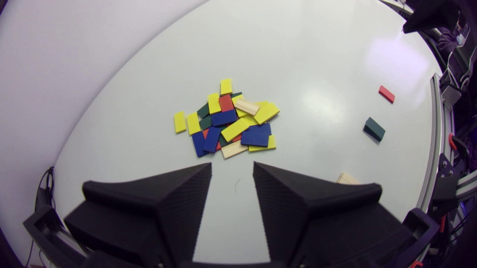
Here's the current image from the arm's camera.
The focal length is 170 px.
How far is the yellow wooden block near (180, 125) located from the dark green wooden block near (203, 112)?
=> Approx. 5.0 centimeters.
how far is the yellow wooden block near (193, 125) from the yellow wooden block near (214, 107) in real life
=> Approx. 5.1 centimeters.
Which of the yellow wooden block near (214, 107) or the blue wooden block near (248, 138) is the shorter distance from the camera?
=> The blue wooden block.
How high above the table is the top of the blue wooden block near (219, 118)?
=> Approx. 1.5 centimeters.
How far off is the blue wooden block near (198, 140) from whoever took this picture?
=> Approx. 28.5 centimeters.
